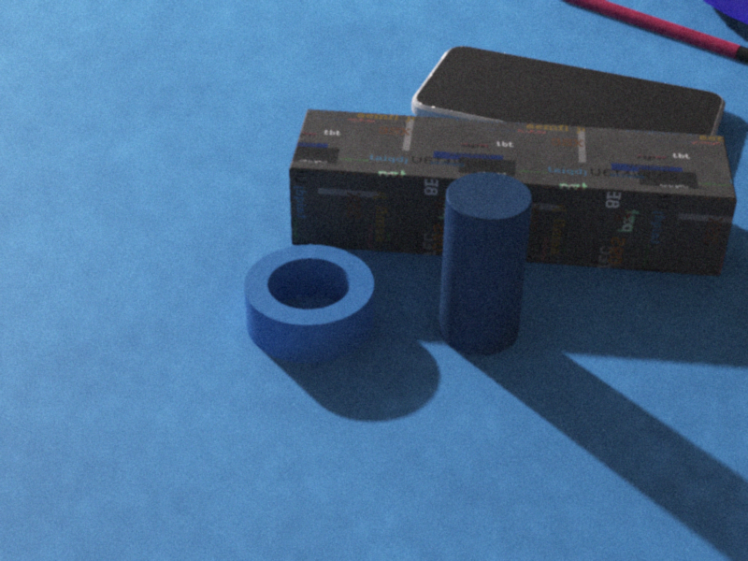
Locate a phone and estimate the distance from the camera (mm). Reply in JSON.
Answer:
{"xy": [560, 95], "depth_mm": 622}

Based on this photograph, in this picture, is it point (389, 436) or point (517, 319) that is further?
point (517, 319)

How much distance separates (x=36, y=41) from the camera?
679 mm

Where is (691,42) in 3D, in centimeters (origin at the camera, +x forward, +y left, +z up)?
(68.1, -17.1, 12.8)

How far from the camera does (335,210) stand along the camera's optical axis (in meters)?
0.522

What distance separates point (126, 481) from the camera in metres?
0.428

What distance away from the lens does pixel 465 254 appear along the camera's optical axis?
1.490 ft

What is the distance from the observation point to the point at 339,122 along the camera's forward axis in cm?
54.0

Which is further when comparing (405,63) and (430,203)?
(405,63)

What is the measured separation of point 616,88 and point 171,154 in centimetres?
22.2

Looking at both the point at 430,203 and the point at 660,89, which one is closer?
the point at 430,203

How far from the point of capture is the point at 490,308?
46.6cm

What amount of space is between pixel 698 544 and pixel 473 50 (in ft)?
1.077

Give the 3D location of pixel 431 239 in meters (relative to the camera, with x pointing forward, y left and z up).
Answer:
(0.525, -0.024, 0.017)

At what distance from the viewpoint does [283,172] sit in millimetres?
580

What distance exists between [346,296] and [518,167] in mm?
93

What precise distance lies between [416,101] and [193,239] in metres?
0.144

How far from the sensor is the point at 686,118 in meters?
0.606
